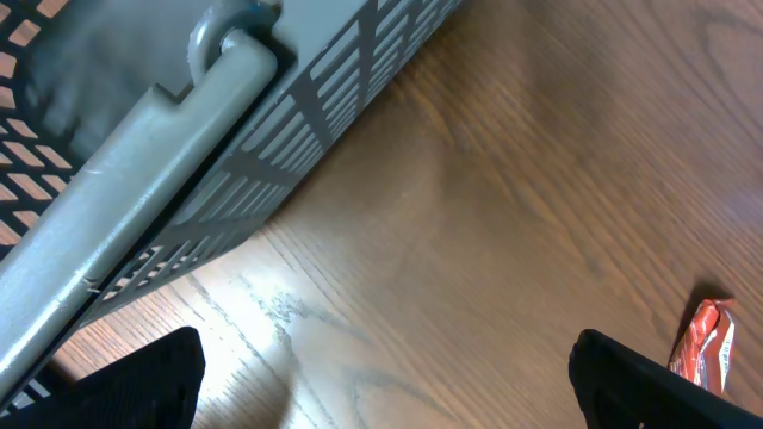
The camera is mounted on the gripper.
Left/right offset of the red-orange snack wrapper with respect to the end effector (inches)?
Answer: 10.6 inches right
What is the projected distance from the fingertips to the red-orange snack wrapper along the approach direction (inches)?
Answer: about 6.6 inches
